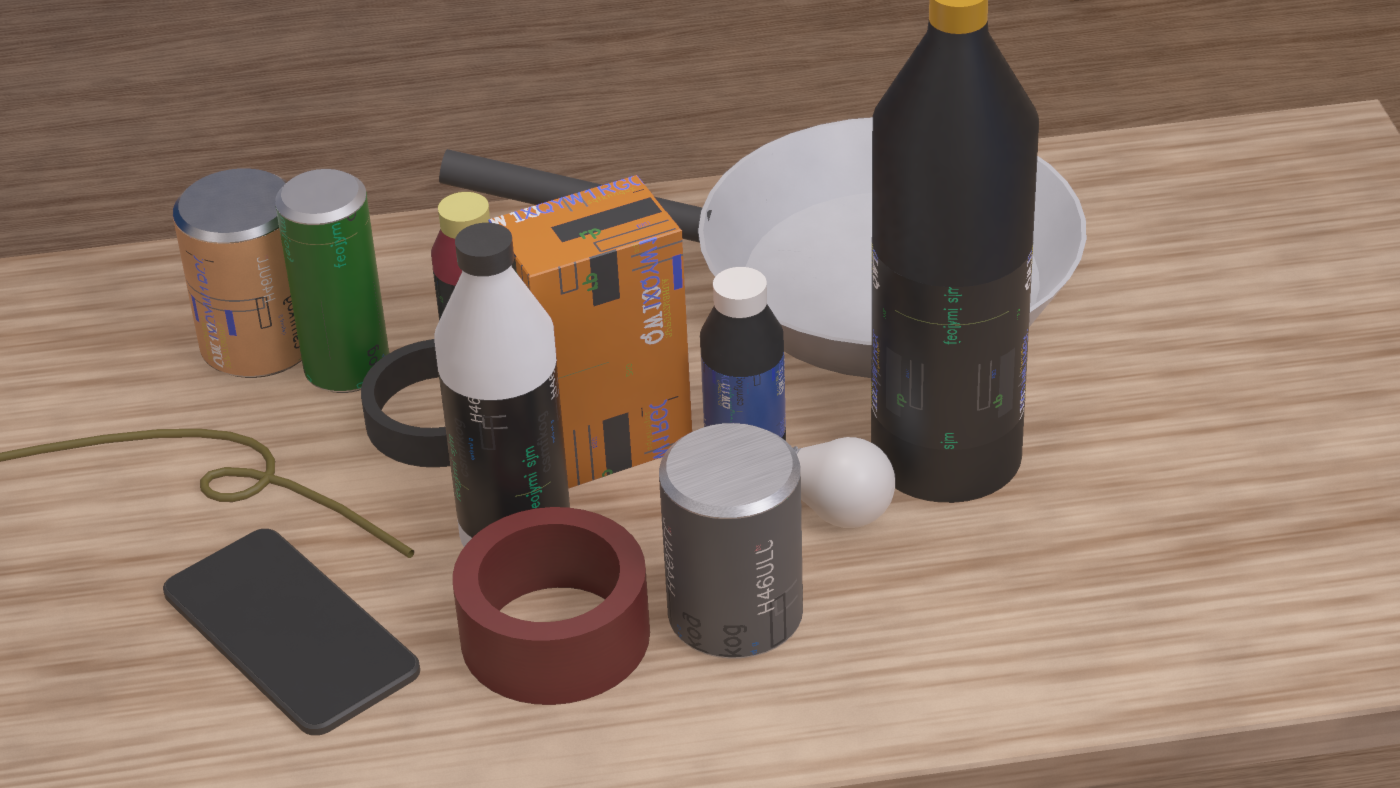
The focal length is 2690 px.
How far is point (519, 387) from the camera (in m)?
1.428
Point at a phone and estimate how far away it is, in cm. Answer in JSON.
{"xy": [291, 631], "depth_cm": 146.3}
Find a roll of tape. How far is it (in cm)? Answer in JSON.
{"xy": [555, 646], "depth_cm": 139.7}
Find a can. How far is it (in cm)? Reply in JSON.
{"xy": [332, 277], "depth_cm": 157.1}
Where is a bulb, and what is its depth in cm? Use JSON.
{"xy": [846, 481], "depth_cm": 148.8}
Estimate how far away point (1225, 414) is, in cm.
158.5
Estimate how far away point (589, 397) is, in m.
1.521
